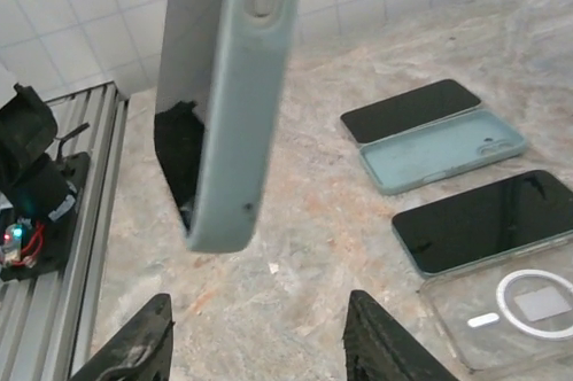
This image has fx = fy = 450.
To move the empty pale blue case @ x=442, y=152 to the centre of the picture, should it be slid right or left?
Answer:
left
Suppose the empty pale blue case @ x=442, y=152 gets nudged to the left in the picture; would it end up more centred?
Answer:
yes
